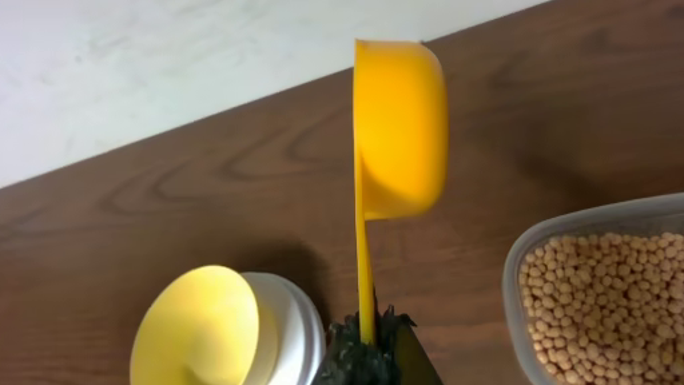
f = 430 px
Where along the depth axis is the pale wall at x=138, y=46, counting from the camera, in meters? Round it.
0.51
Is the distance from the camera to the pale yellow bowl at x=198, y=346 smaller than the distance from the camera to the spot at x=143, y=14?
Yes
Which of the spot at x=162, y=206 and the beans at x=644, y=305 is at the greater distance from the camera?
spot at x=162, y=206
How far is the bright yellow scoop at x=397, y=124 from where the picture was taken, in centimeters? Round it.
11
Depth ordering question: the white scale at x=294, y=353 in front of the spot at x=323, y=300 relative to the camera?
Yes
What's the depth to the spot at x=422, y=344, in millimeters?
336
